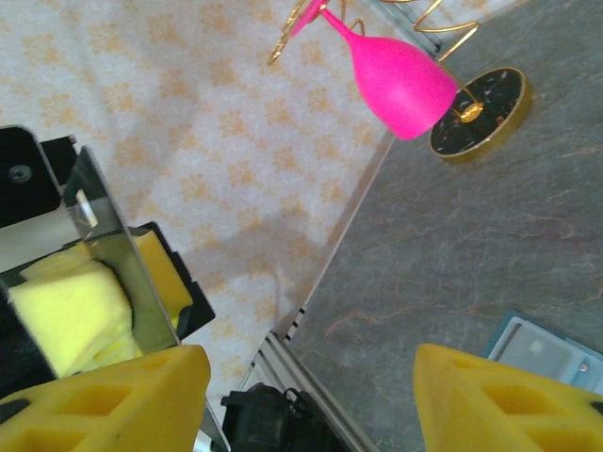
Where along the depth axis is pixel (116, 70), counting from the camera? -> 24.2 inches
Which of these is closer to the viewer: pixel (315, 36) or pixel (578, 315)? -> pixel (578, 315)
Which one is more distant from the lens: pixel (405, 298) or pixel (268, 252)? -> pixel (268, 252)
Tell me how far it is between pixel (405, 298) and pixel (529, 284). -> 6.5 inches
